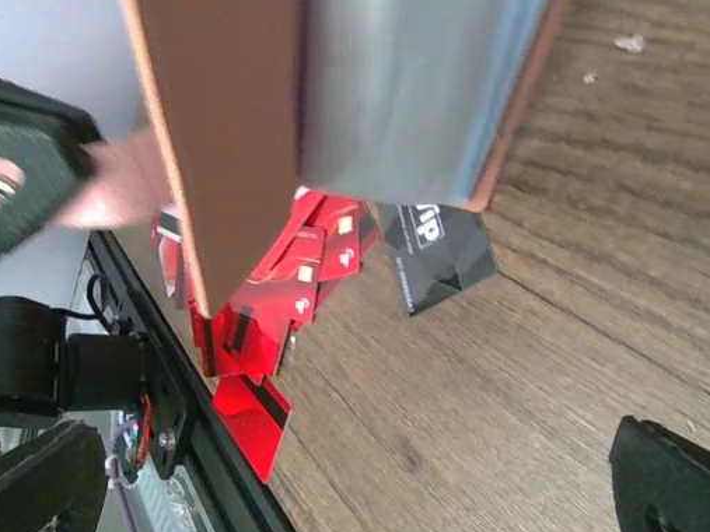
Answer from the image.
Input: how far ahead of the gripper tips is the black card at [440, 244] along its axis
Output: 15.0 centimeters
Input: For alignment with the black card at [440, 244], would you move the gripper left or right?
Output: right
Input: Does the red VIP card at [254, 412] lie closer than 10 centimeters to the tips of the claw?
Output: no
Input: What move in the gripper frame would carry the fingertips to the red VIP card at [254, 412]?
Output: left: 6.3 centimeters, then down: 16.0 centimeters, then forward: 19.5 centimeters
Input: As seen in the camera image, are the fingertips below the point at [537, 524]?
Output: no
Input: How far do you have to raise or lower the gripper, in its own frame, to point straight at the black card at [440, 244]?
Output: down: 2.5 centimeters
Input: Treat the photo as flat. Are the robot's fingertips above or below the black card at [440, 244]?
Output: below
